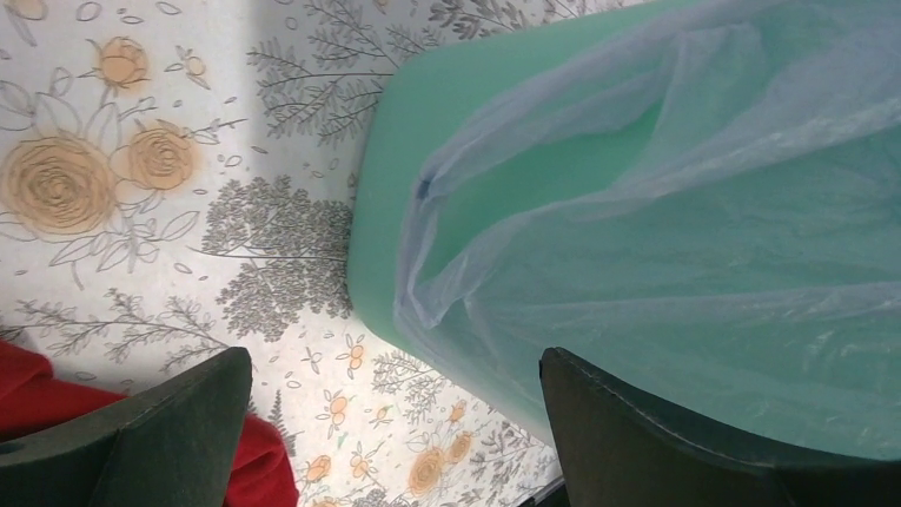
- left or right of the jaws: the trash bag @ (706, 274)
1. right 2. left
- 1.
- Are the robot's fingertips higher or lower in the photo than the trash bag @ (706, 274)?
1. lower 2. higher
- 1.
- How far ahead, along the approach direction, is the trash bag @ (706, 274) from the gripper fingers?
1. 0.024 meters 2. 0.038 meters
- 1.
